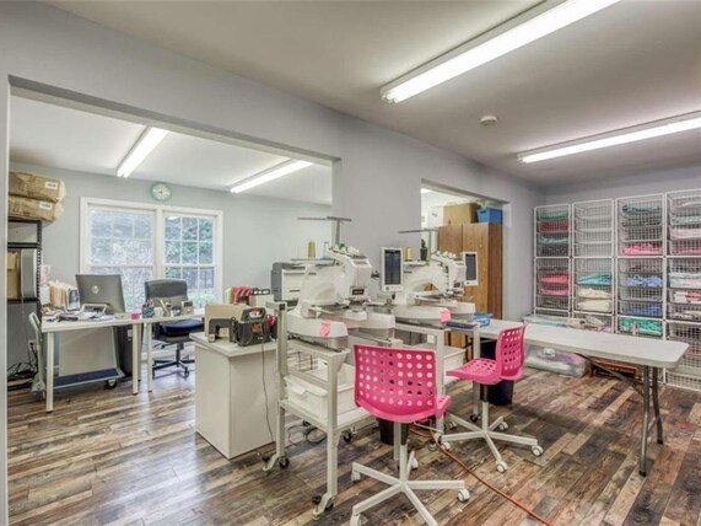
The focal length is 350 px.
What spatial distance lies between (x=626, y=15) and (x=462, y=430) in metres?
2.92

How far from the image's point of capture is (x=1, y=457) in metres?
1.77

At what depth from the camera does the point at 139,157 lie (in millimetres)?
4091

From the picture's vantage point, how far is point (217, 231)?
6056 millimetres

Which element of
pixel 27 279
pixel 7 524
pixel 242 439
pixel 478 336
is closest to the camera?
pixel 7 524

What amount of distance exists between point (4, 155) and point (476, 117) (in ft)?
10.4

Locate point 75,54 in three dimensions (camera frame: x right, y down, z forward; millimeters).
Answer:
(-1488, -1128, 1967)

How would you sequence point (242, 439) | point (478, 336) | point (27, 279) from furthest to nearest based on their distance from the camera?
point (27, 279), point (478, 336), point (242, 439)

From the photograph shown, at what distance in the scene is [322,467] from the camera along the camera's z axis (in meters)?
2.38

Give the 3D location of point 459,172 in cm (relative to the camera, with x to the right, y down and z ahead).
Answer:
(131, -108, 421)

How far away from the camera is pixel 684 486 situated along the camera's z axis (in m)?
2.16

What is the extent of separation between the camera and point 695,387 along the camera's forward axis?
3.91m

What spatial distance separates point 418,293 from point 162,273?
435cm

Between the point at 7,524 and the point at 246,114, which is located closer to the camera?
the point at 7,524

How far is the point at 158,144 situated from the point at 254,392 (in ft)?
9.07

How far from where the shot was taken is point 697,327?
4.02 m

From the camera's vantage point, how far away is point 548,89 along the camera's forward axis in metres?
2.58

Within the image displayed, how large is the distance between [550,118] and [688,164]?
2.69 metres

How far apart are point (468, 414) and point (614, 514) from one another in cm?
135

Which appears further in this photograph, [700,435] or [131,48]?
[700,435]

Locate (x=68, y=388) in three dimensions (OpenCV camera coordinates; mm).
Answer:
(-3003, 1342, 3867)

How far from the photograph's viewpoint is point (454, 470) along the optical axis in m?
2.32
